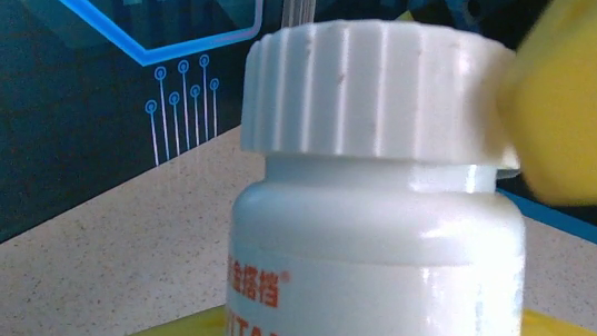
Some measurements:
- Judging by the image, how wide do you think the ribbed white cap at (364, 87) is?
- 0.015 m
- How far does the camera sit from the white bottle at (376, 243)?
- 0.045 m
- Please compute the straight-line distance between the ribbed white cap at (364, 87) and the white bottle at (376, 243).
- 0.017 m
